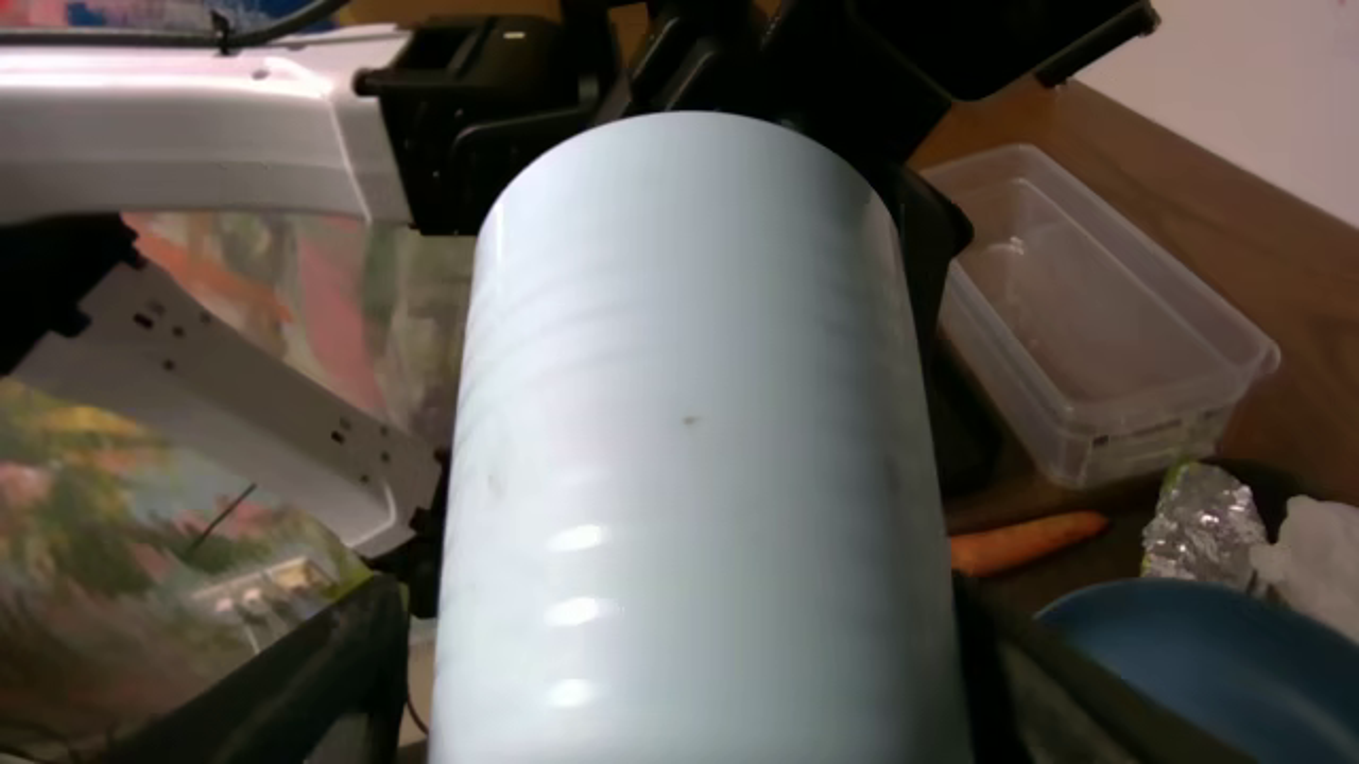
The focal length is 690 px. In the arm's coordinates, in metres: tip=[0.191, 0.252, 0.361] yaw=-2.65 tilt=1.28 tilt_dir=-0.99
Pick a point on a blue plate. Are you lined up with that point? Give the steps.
Blue plate: pixel (1234, 658)
Going straight down, the gripper lands at: (671, 631)
Gap right in the picture ≈ 0.213 m
Gap up in the picture ≈ 0.129 m (as if seen from straight overhead; perspective puts the point's pixel below the landing spot)
Picture right, in the arm's axes = (cos(yaw), sin(yaw)) = (cos(-2.65), sin(-2.65)) = (-0.882, -0.472)
Picture up, in the arm's axes = (-sin(yaw), cos(yaw)) = (0.472, -0.882)
Move = gap right * picture right + gap up * picture up = 0.213 * (-0.882, -0.472) + 0.129 * (0.472, -0.882) = (-0.127, -0.214) m
New position = tip + move = (0.191, 0.252) + (-0.127, -0.214) = (0.064, 0.038) m
Length of the move = sqrt((-0.127)^2 + (-0.214)^2) = 0.249 m
Lined up (within 0.02 m)? 0.249 >= 0.02, so no
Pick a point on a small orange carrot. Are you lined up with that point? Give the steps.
Small orange carrot: pixel (999, 550)
Going straight down, the gripper lands at: (671, 631)
Gap right in the picture ≈ 0.117 m
Gap up in the picture ≈ 0.211 m
Picture right, in the arm's axes = (cos(yaw), sin(yaw)) = (cos(-2.65), sin(-2.65)) = (-0.882, -0.472)
Picture up, in the arm's axes = (-sin(yaw), cos(yaw)) = (0.472, -0.882)
Move = gap right * picture right + gap up * picture up = 0.117 * (-0.882, -0.472) + 0.211 * (0.472, -0.882) = (-0.004, -0.241) m
New position = tip + move = (0.191, 0.252) + (-0.004, -0.241) = (0.187, 0.011) m
Length of the move = sqrt((-0.004)^2 + (-0.241)^2) = 0.241 m
Lined up (within 0.02 m)? 0.241 >= 0.02, so no
